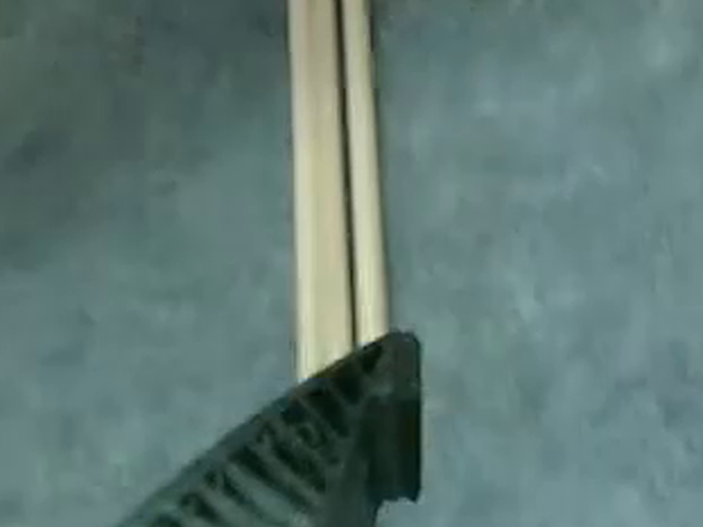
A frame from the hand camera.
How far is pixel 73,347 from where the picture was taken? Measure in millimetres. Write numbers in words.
Two hundred seventy-five millimetres

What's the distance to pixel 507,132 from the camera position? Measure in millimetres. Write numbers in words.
Two hundred twenty-seven millimetres

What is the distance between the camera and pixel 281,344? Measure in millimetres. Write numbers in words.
Two hundred forty-two millimetres

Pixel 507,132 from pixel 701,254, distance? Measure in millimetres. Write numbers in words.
Fifty-four millimetres

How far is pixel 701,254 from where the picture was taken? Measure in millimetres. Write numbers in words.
One hundred ninety-five millimetres

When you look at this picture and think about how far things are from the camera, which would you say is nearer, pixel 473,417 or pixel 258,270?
Pixel 473,417

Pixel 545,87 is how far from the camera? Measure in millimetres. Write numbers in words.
Two hundred twenty-six millimetres

